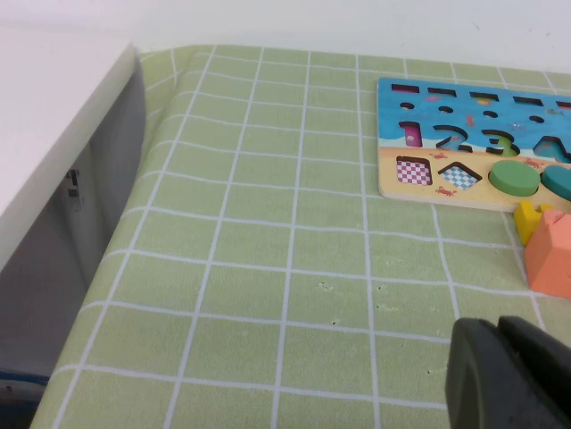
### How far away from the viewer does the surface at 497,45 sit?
From the lens, the surface at 497,45 is about 59.1 centimetres away.

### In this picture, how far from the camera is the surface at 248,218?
From the lens, the surface at 248,218 is about 37.5 centimetres away.

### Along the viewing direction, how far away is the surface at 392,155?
Along the camera's viewing axis, the surface at 392,155 is 43.8 centimetres out.

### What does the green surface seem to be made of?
It seems to be made of square tiles with pale grout between them.

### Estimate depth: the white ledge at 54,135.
The distance between the camera and the white ledge at 54,135 comes out to 44.3 centimetres.

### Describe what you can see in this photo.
A green tiled surface with pale grout lines fills most of the view, with a white ledge along the left side. At the upper right is a blue and tan board with cutouts and colourful pieces, and near it are some yellow and orange-red objects. A dark gripper part shows in the lower right corner.

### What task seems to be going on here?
Possibly handling puzzle pieces or blocks

